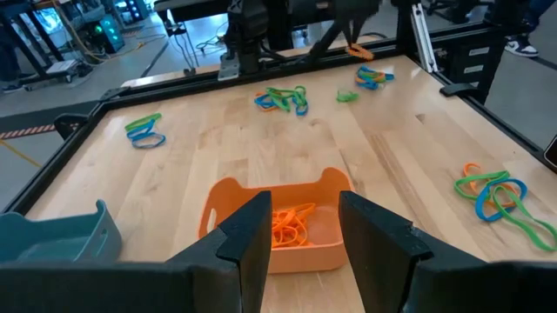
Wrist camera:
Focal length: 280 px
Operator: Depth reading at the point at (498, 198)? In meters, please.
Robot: 0.312 m.
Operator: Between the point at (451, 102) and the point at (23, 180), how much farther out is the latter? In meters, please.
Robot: 1.611 m.
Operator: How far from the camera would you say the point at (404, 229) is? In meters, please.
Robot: 0.073 m.
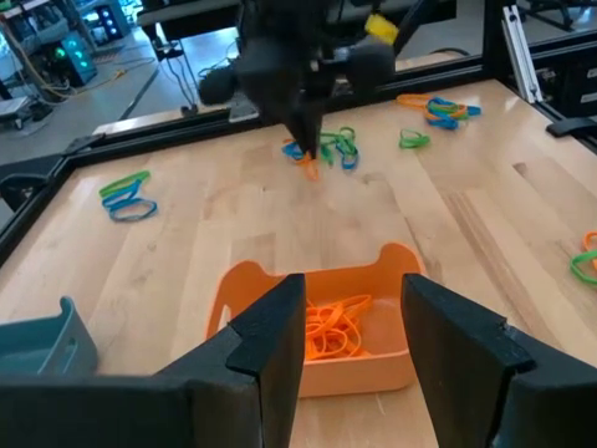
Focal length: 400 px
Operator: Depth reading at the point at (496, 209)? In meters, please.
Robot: 0.398 m.
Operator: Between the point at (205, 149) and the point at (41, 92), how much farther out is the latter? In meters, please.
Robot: 3.327 m.
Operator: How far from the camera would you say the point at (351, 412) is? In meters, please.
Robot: 0.273 m.
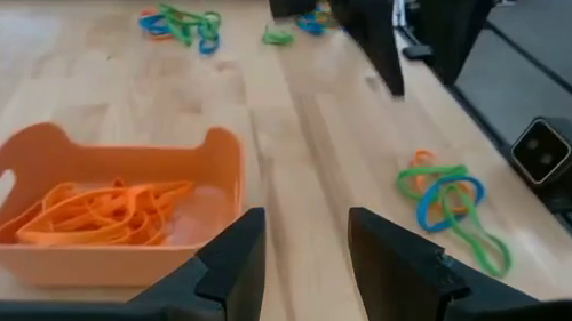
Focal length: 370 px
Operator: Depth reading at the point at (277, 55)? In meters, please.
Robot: 0.459 m.
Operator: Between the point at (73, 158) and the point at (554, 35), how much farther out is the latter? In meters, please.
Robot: 2.368 m.
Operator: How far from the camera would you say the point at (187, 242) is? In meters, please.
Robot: 0.251 m.
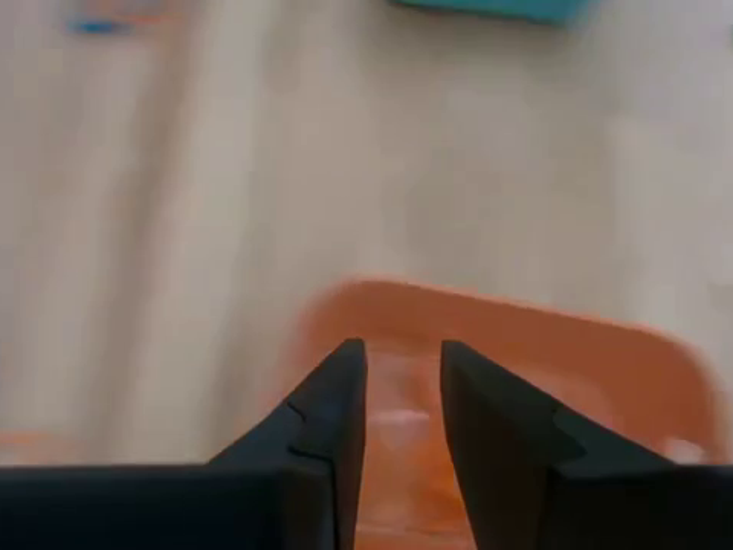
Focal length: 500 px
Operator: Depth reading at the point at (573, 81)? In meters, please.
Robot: 0.289 m.
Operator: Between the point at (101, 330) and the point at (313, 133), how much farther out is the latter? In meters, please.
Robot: 0.044 m.
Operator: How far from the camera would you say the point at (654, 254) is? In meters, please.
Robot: 0.257 m.
